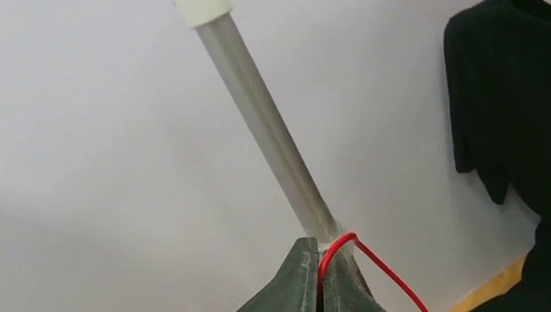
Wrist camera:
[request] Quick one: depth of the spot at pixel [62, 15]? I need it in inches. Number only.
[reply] 18.2
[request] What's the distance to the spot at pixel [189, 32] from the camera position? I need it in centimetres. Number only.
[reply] 49.4
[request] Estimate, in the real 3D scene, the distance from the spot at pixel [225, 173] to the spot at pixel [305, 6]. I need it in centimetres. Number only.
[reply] 18.8
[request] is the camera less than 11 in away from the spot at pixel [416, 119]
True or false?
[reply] false
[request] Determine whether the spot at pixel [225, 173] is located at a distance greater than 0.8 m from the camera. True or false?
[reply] false
